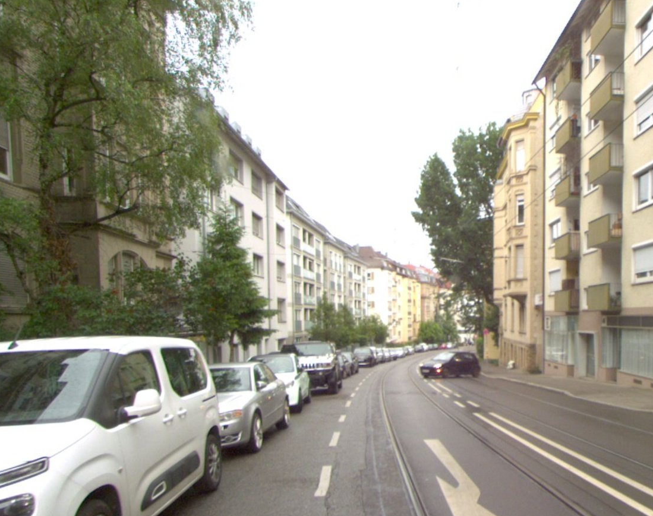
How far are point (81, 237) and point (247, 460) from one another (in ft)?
38.8

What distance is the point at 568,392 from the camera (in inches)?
656

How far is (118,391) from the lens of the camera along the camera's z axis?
178 inches

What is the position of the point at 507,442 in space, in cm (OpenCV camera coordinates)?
(314, 314, 860)

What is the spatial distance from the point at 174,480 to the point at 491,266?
4833 centimetres

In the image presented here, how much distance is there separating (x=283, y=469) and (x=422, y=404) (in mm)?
8627

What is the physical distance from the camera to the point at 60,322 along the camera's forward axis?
1277cm

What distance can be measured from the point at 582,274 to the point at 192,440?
22.0 metres

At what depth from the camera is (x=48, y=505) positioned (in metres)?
3.32

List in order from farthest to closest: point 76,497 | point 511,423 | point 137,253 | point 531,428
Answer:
point 137,253 → point 511,423 → point 531,428 → point 76,497

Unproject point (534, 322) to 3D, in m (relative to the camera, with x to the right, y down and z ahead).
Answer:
(13.30, 3.90, 32.40)

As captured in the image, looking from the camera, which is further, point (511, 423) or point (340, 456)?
point (511, 423)

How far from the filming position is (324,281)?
6861 cm

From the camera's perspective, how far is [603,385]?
63.3ft

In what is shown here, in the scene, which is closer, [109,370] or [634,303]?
[109,370]

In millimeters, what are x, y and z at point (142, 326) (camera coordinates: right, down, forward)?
(-4277, 1781, 14502)

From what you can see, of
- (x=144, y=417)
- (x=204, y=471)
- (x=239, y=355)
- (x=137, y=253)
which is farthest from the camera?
(x=239, y=355)

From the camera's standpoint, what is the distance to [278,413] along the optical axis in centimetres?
1026

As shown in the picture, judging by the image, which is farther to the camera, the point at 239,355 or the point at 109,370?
the point at 239,355

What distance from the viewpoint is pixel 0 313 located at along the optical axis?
15.5m

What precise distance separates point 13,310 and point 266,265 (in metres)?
26.2

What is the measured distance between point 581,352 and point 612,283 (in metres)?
3.91

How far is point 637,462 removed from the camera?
21.6 feet
